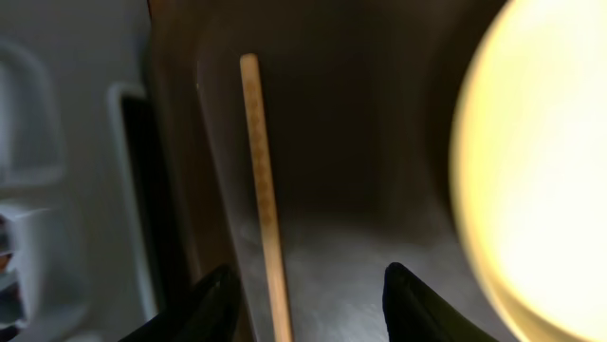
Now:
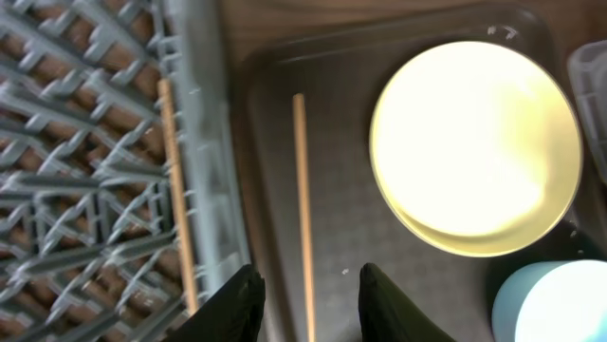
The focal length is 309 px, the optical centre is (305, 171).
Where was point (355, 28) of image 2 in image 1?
out of view
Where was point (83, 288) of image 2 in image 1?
out of view
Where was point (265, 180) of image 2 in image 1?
[235, 236]
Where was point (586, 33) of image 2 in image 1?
out of view
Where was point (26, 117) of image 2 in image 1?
out of view
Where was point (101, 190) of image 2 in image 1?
out of view
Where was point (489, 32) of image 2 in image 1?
out of view
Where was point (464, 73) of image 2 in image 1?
out of view
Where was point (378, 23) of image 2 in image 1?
out of view
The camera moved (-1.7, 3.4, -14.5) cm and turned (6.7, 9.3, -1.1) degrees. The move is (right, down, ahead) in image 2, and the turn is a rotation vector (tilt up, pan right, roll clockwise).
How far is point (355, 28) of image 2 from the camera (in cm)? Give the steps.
Same point in image 1: out of view, so can't triangulate
Depth by eye ≈ 28.5 cm
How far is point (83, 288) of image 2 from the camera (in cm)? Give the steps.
Same point in image 1: out of view, so can't triangulate
Depth by eye ≈ 24.5 cm
